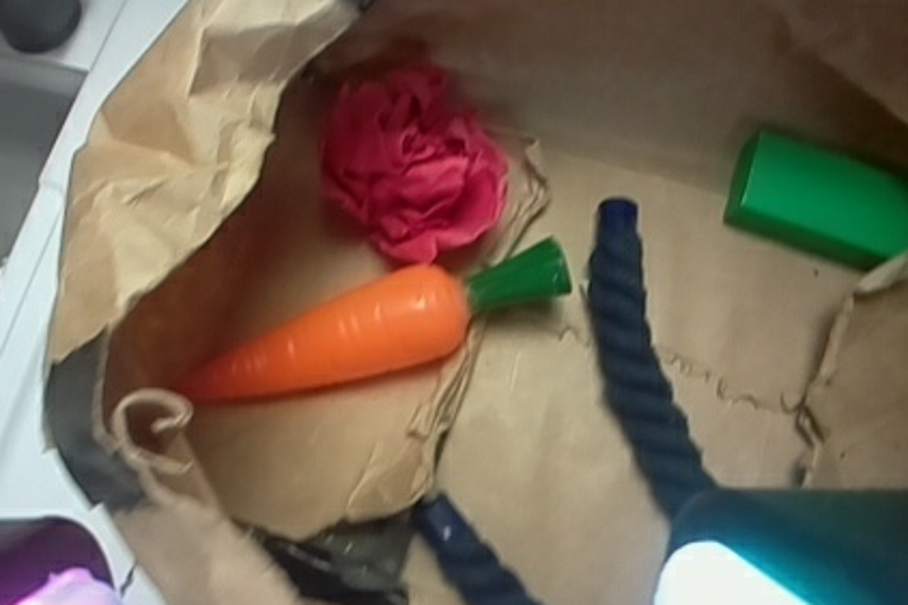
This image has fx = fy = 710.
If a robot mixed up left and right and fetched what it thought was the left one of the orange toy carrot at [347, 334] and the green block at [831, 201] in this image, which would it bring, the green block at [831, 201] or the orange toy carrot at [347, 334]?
the green block
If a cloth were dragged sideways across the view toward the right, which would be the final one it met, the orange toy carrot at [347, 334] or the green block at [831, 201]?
the green block
